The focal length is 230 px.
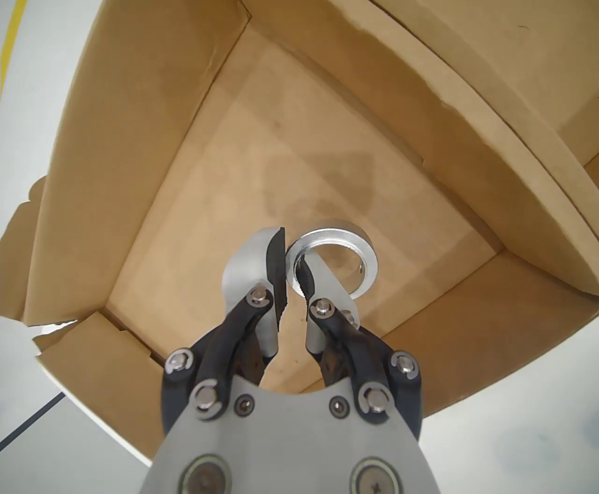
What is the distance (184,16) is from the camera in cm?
10.0

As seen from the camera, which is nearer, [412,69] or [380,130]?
[412,69]

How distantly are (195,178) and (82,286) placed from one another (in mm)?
144

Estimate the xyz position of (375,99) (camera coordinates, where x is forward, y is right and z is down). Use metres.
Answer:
(0.100, 0.038, -0.070)

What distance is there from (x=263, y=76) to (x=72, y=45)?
295mm

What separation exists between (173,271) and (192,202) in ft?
0.216

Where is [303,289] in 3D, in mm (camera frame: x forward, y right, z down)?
(117, 6, 21)

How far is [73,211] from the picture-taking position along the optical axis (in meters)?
0.136

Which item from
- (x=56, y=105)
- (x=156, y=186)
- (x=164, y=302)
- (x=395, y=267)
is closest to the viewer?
(x=395, y=267)

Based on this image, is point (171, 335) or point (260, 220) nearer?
point (260, 220)

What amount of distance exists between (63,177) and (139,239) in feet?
0.262

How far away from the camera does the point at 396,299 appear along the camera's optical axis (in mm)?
152

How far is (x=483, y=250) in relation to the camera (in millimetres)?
130

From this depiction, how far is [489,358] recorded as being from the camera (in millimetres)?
96

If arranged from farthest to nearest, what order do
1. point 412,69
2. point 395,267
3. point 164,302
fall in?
point 164,302
point 395,267
point 412,69

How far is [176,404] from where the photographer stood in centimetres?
6.2

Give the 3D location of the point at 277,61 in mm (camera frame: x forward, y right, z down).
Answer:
(126, -8, -109)

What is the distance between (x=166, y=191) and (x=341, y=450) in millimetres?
187

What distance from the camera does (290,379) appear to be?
7.79 inches

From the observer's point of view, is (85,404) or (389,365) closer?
(389,365)

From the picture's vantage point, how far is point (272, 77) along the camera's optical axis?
129 millimetres

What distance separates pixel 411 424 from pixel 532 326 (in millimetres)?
79

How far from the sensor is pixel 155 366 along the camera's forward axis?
224 millimetres
